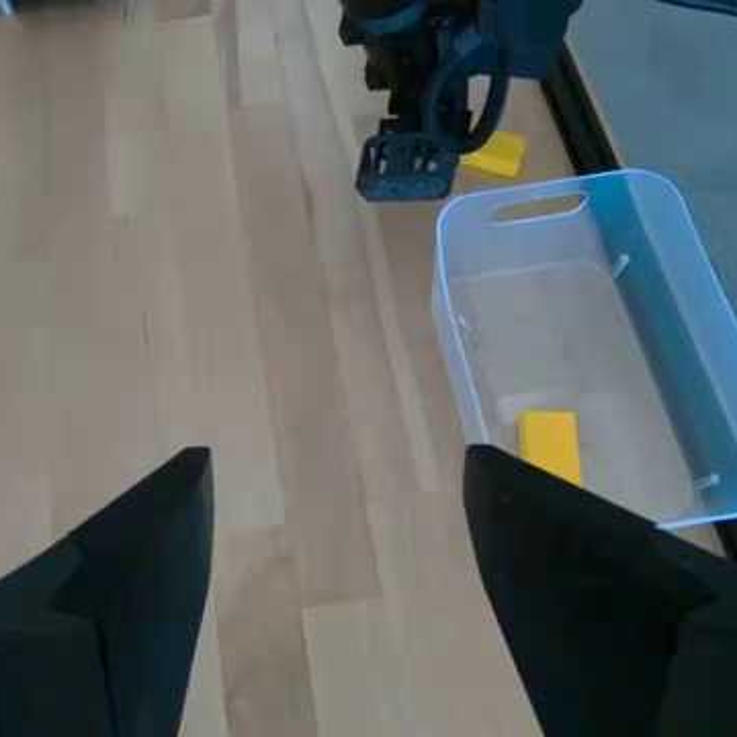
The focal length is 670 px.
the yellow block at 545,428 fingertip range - 31.2 cm.
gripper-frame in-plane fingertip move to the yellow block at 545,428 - 14.2 cm right, 11.3 cm down.
